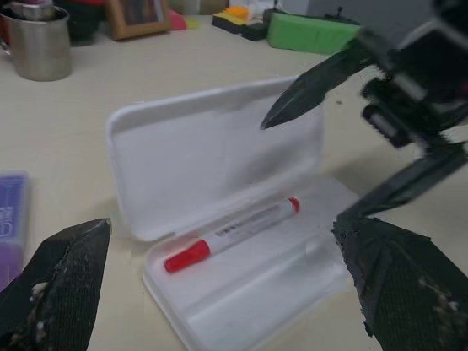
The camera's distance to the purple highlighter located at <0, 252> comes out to 213 millimetres.
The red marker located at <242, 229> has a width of 16 millimetres.
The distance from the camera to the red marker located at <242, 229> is 246 millimetres.
